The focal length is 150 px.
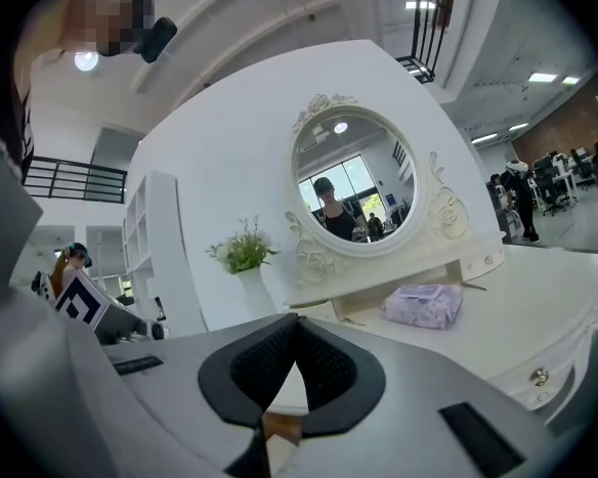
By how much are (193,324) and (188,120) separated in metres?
1.630

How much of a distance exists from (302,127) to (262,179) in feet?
0.948

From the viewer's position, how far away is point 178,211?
0.992m

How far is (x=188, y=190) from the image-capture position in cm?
91.9

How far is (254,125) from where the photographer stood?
2.193 feet

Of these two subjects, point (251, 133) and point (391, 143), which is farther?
point (251, 133)

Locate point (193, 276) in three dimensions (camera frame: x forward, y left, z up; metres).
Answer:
(0.940, 0.736, -0.269)

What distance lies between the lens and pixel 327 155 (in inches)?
22.84

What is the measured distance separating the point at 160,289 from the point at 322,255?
0.980m

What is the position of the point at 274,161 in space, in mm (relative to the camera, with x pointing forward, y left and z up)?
(630, 107, 344)

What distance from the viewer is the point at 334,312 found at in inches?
16.21

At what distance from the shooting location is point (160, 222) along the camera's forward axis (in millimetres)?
843

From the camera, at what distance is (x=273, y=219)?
0.647m

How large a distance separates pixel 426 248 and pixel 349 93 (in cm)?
67.5

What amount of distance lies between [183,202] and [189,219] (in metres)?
0.166

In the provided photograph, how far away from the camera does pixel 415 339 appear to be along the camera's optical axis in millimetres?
233

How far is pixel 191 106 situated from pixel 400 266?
1.910 m

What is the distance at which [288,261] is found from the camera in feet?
2.078

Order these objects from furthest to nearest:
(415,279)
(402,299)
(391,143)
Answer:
1. (391,143)
2. (415,279)
3. (402,299)

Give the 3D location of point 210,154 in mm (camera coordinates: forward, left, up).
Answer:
(813, 559, 530)

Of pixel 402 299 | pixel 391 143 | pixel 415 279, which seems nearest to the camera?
pixel 402 299

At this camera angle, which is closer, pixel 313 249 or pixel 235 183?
pixel 313 249

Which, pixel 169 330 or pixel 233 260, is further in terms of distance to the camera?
pixel 169 330
